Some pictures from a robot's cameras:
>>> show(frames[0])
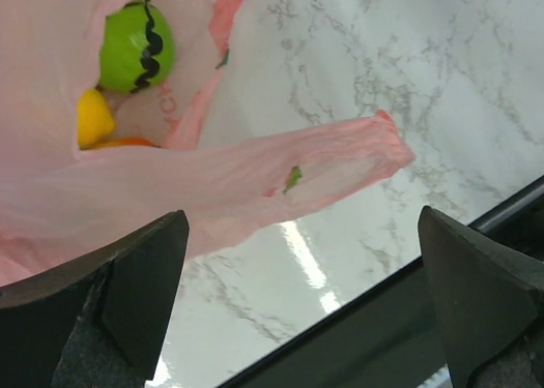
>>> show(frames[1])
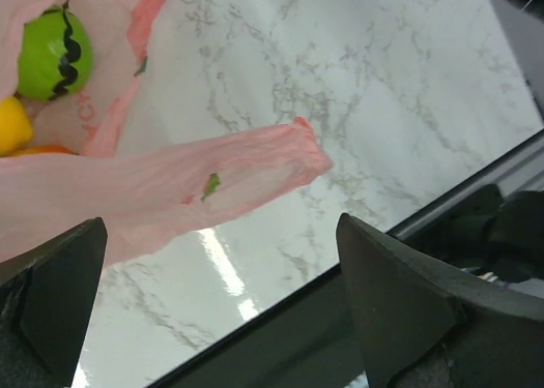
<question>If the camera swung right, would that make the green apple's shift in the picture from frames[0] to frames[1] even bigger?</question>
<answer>yes</answer>
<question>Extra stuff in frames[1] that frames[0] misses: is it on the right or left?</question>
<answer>right</answer>
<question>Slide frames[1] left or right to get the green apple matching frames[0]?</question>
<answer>right</answer>
